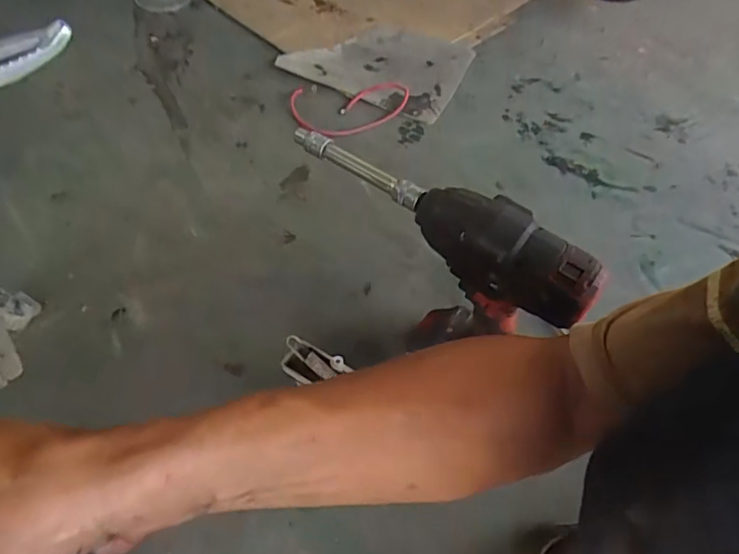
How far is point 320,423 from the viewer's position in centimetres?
22.9

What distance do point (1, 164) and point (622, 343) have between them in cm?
87.4

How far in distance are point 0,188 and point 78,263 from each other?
0.20 m

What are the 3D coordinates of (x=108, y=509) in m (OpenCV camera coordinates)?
(-0.097, 0.087, 0.185)

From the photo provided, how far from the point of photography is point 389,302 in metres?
0.67

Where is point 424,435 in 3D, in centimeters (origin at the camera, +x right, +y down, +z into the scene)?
(2.8, 8.0, 25.2)

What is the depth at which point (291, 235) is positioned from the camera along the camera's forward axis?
2.363 feet

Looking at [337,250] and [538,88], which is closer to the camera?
[337,250]

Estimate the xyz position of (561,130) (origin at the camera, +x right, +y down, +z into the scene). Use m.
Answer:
(0.342, -0.260, 0.884)

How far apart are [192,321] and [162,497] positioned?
1.496 feet

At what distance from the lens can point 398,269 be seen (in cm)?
70.2

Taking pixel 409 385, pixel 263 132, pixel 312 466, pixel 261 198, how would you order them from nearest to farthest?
1. pixel 312 466
2. pixel 409 385
3. pixel 261 198
4. pixel 263 132

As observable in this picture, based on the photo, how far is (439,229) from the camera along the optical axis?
0.41 metres

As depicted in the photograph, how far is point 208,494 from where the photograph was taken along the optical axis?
20.9 cm

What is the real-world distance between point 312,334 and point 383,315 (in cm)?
9.8

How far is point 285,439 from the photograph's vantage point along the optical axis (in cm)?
22.1

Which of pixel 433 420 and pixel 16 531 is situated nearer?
pixel 16 531

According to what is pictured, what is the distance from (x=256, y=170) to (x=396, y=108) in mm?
277

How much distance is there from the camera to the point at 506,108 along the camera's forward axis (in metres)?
0.91

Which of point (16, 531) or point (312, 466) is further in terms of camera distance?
point (312, 466)

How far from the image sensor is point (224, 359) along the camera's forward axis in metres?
0.60

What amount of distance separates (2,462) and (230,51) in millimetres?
939

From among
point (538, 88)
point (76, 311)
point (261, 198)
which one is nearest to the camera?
point (76, 311)
